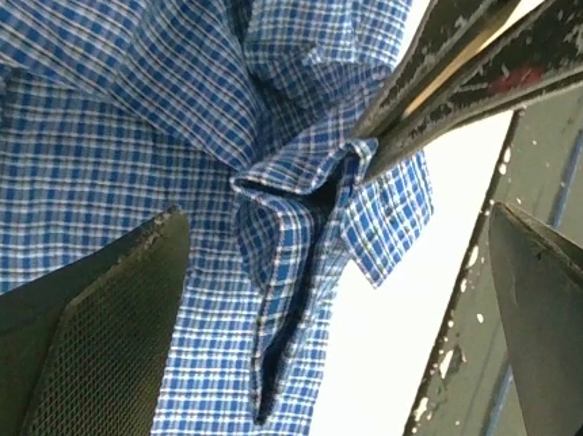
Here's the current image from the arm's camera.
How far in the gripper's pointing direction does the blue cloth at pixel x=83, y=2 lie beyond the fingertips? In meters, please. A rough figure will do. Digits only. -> 0.08
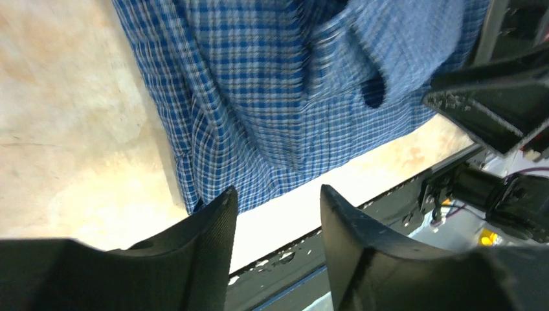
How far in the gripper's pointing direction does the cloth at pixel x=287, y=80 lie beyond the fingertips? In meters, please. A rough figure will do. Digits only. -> 0.03
